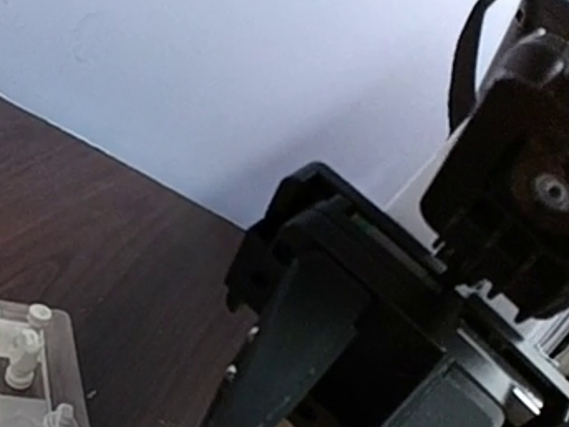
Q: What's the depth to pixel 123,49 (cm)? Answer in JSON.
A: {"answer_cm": 70.9}
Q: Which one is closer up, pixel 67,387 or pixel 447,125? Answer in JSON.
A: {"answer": "pixel 67,387"}
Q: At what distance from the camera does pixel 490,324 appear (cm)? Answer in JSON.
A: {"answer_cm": 13.4}
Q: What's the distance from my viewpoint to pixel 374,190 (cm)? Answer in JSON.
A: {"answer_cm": 71.1}
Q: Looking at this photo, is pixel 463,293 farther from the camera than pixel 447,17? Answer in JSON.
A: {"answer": false}
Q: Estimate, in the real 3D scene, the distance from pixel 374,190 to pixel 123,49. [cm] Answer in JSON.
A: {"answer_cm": 37.9}
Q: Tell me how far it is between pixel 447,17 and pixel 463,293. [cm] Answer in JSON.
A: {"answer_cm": 57.3}
